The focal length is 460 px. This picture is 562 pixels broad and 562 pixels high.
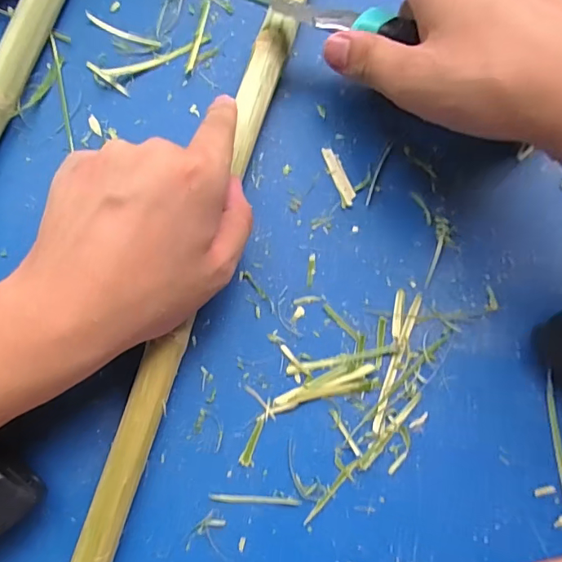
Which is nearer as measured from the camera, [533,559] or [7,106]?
[533,559]

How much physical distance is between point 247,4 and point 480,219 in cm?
20.2

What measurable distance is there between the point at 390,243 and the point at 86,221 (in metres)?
0.17

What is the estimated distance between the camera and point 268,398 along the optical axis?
25.6 cm

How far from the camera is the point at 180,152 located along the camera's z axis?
0.22 meters

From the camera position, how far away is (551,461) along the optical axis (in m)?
0.26

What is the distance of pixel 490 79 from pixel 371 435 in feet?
0.58

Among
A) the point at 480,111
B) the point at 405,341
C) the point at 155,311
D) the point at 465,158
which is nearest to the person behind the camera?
the point at 155,311

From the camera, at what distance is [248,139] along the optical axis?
28.3 centimetres

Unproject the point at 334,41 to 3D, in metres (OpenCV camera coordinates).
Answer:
(0.025, -0.126, 0.280)

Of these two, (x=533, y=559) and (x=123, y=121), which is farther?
(x=123, y=121)

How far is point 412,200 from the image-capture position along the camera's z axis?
0.984 feet

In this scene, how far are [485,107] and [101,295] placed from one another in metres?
0.19

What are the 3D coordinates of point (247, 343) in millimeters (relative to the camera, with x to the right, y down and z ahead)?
(-21, 38, 265)

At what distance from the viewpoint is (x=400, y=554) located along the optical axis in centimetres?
24.1

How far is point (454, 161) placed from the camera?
30.8 centimetres

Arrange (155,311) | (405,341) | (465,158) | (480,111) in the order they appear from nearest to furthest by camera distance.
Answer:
(155,311), (480,111), (405,341), (465,158)

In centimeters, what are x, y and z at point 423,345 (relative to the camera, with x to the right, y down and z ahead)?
(7.7, 3.9, 27.3)

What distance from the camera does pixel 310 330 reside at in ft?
0.89

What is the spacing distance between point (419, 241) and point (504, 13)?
0.359 feet

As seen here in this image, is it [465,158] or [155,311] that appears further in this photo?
[465,158]

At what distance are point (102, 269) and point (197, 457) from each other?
0.12 m

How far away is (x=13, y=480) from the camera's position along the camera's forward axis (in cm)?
20.0
